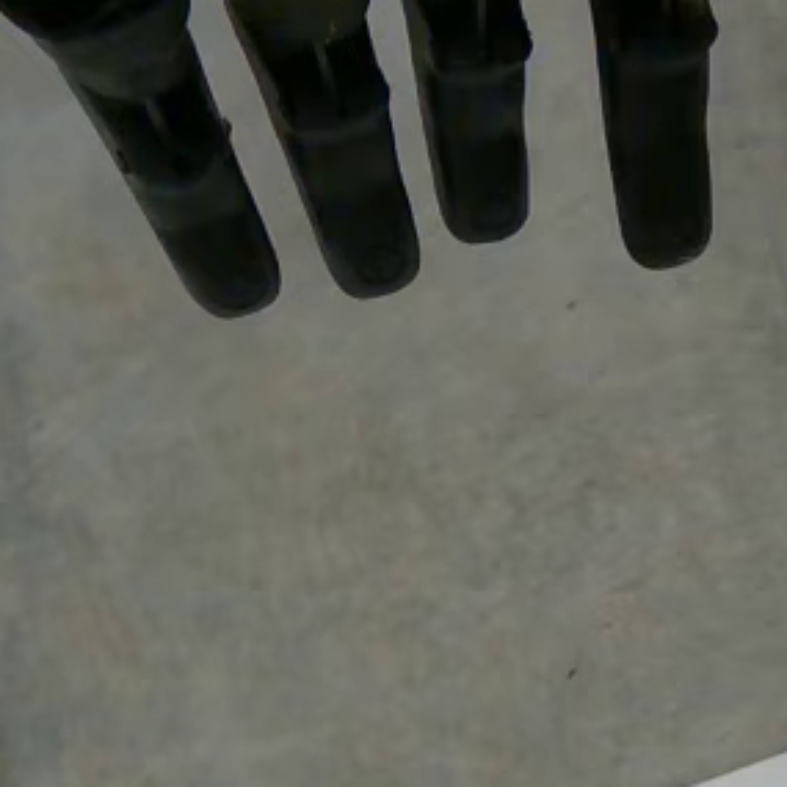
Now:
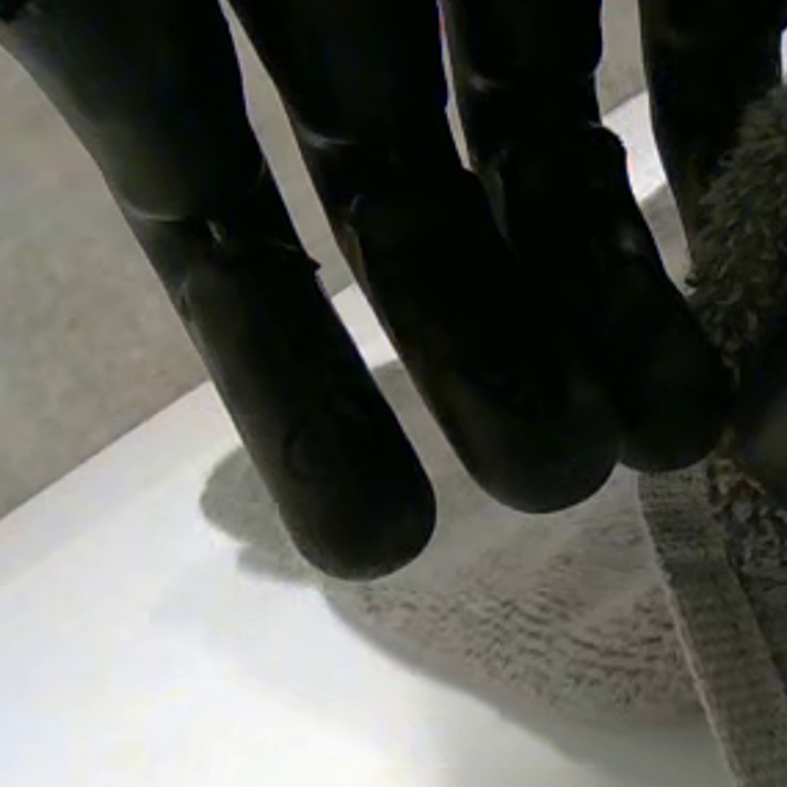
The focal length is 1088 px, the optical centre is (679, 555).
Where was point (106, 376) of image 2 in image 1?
out of view
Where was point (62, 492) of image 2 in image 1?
out of view
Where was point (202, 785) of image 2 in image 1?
out of view
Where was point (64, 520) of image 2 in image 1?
out of view
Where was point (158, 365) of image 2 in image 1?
out of view
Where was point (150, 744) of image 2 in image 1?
out of view
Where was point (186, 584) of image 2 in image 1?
out of view
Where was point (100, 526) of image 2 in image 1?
out of view
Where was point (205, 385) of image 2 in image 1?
out of view
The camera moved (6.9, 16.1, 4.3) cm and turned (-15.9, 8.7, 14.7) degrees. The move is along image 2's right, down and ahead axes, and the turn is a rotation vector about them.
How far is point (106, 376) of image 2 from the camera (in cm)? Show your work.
In image 1: out of view, so can't triangulate
Depth by eye ~ 64.3 cm
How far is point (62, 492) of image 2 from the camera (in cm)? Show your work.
In image 1: out of view, so can't triangulate
Depth by eye ~ 61.8 cm
